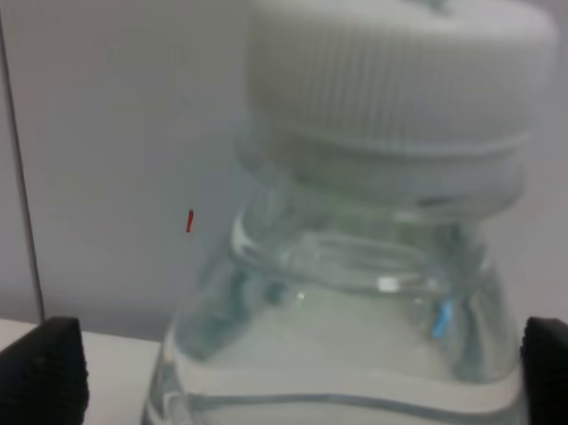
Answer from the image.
- the surface at (298, 28) observed depth: 21.1 centimetres
- front-most of the surface at (77, 130), the surface at (170, 306): the surface at (77, 130)
- the surface at (420, 27) camera depth: 20.7 centimetres
- the surface at (115, 199) distance to camera: 25.0 centimetres
- range to the surface at (182, 64): 22.0 centimetres
- the surface at (395, 108) camera range: 21.8 centimetres
